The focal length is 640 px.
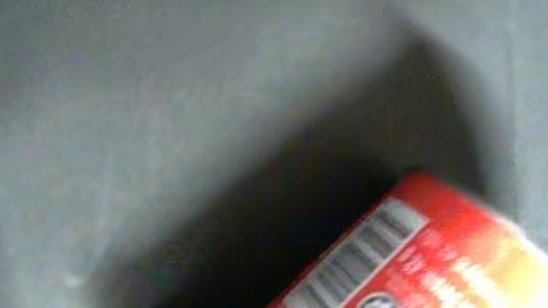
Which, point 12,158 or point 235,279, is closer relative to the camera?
point 12,158

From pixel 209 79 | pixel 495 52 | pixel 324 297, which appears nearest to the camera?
pixel 324 297

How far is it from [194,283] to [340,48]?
3.03 inches

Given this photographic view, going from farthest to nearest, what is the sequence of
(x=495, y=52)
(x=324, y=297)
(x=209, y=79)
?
(x=495, y=52)
(x=209, y=79)
(x=324, y=297)

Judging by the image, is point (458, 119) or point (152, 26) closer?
point (152, 26)

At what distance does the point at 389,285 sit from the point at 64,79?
92mm

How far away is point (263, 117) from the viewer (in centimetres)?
17.6

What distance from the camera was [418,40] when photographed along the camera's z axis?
0.606 feet

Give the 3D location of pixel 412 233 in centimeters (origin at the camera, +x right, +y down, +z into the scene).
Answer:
(3.1, 1.8, 14.4)

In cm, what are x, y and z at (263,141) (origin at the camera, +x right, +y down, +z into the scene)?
(-0.3, -0.4, 17.7)

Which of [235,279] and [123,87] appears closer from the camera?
[123,87]

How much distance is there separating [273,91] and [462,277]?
7.1 cm

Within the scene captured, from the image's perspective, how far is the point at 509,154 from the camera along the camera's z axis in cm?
20.3

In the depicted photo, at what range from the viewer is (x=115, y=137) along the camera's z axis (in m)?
0.165

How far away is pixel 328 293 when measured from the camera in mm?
148

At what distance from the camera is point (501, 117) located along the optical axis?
0.653ft

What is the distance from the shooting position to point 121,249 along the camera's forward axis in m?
0.172

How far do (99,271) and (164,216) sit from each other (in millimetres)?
22

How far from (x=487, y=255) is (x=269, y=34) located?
0.079 metres

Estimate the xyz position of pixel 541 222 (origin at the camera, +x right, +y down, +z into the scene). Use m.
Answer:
(0.088, 0.022, 0.213)

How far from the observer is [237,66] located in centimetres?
17.0

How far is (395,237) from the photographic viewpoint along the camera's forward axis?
146 mm

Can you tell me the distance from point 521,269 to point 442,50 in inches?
3.05
